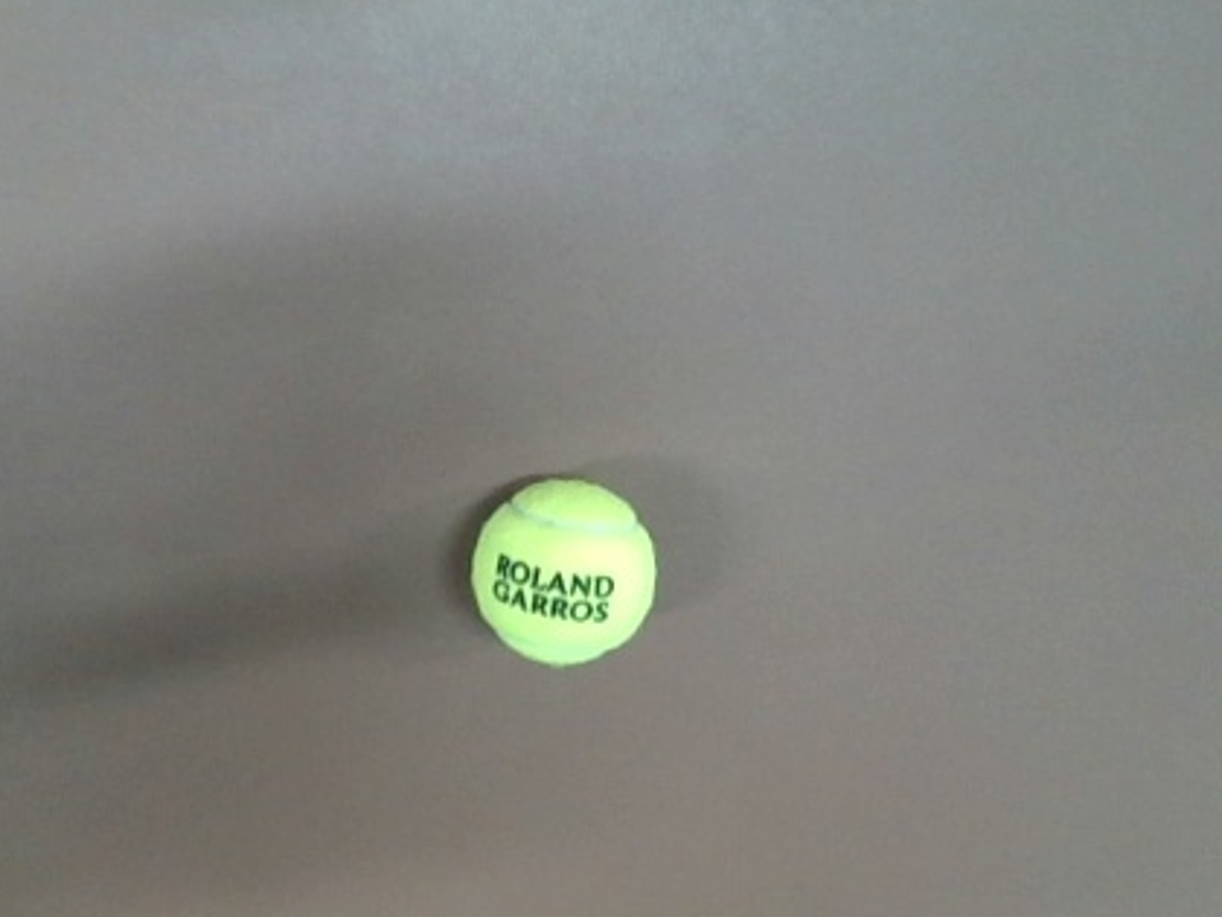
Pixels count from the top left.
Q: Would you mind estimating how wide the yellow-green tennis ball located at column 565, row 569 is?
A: Best guess: 65 mm.
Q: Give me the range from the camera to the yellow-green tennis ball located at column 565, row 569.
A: 395 mm or so.
